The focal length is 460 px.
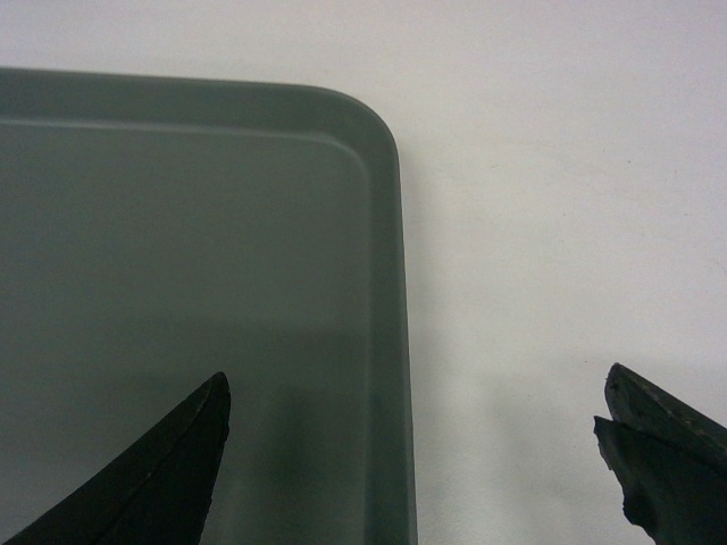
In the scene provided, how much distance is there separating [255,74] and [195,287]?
0.11 metres

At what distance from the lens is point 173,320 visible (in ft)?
0.45

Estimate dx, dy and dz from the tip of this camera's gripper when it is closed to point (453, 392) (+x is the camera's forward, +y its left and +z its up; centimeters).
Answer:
(3.2, -1.5, -1.0)

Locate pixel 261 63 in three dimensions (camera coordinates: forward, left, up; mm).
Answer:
(206, 50, 100)

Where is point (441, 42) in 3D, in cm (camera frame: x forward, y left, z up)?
(22.2, -3.5, 11.8)

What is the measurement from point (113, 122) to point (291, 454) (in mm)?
147

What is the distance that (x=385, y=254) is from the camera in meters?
0.15

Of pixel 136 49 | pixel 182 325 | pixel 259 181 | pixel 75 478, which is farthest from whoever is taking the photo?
pixel 136 49

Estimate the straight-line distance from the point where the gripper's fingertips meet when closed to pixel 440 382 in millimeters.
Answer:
35

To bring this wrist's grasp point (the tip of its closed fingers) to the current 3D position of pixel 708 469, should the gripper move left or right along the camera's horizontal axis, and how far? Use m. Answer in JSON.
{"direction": "right", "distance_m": 0.045}

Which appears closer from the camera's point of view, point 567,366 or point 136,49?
point 567,366

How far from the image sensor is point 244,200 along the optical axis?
162mm

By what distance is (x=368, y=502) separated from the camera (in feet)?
0.37

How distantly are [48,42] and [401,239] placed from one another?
0.19 m

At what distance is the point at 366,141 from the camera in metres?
0.17

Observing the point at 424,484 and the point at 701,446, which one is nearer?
the point at 701,446

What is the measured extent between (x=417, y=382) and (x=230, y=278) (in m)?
0.07

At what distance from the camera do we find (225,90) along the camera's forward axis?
0.549 feet

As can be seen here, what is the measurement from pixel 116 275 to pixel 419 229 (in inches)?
3.96

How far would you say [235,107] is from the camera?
0.568 feet

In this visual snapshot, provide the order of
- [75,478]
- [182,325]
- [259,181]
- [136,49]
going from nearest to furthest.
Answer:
[75,478]
[182,325]
[259,181]
[136,49]

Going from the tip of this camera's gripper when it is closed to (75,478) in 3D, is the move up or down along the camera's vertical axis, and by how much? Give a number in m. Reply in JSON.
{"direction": "down", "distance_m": 0.026}

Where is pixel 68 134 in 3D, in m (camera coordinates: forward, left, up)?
(0.176, 0.118, 0.058)

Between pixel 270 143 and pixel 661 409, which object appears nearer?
pixel 661 409

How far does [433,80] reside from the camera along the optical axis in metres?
0.21

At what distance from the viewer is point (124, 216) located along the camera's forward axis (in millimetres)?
156

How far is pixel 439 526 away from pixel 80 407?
100 mm
